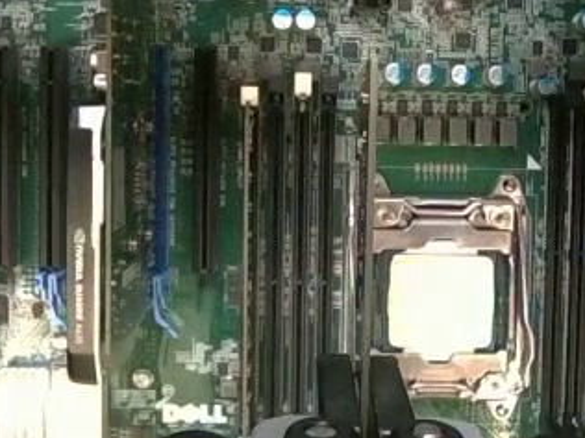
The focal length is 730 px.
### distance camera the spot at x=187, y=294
304mm

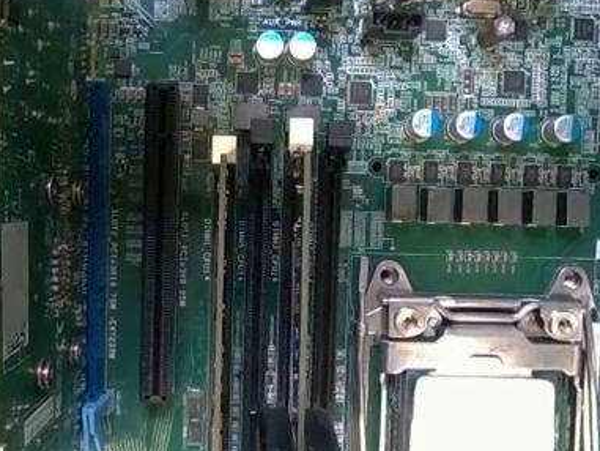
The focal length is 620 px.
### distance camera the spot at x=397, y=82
187mm

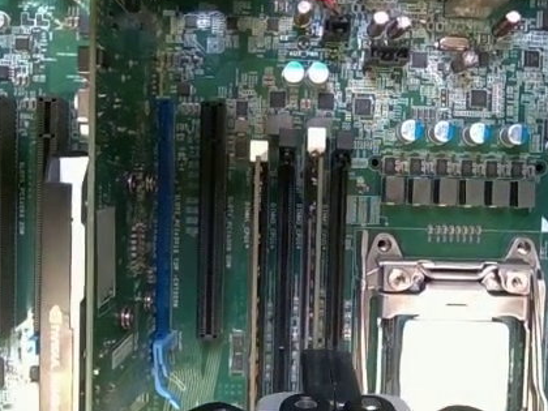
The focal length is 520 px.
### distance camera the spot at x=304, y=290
199mm

